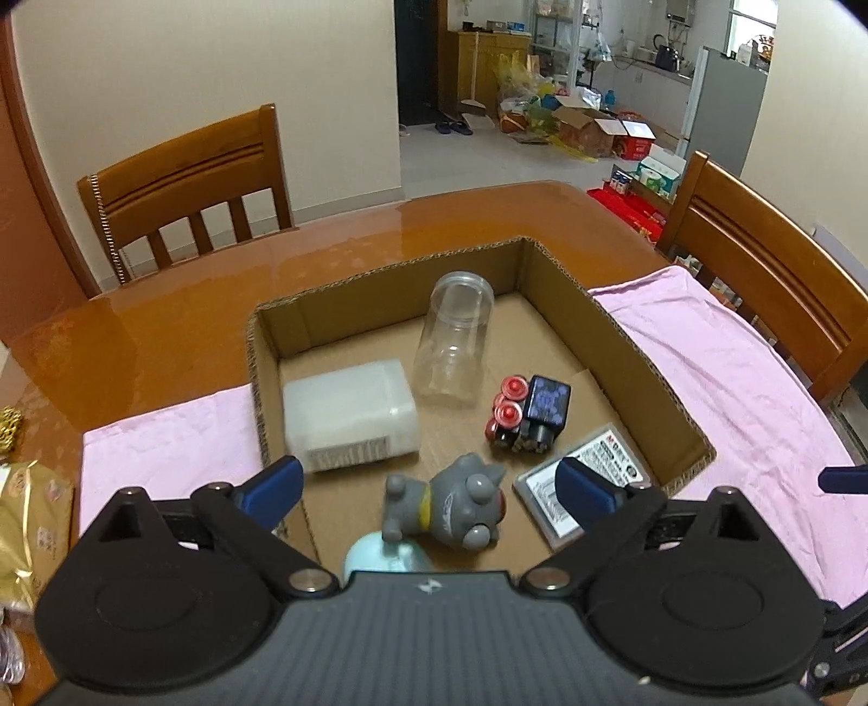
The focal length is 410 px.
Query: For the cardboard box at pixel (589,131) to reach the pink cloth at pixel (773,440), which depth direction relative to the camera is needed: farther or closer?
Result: closer
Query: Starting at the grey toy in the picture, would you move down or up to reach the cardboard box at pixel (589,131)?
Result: up
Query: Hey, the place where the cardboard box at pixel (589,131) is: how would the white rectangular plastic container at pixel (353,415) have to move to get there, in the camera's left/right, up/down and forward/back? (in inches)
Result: right: 48.7 inches, then up: 69.7 inches, then forward: 87.7 inches
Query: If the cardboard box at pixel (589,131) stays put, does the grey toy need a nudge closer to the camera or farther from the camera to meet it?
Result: farther
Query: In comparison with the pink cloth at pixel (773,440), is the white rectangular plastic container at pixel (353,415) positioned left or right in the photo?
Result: left
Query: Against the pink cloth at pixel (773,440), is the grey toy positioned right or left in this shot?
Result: left
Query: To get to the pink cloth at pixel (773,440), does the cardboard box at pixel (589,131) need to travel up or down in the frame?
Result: down
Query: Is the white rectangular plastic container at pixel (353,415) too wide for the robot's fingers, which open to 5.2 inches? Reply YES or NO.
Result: NO
